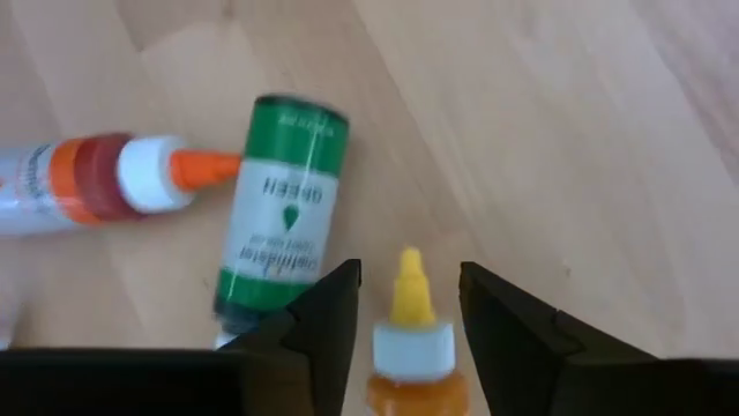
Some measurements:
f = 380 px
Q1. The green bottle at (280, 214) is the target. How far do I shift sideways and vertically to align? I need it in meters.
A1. 0.040 m left and 0.014 m up in the tool frame.

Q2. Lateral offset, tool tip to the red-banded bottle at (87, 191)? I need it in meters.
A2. It's 0.109 m left.

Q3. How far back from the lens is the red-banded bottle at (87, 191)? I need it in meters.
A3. 0.127 m from the camera.

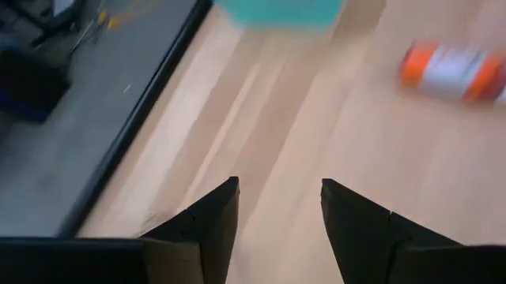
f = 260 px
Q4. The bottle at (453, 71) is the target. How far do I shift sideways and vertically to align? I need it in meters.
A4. 0.164 m right and 0.040 m up in the tool frame.

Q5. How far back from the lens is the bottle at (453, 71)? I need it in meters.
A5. 0.223 m from the camera.

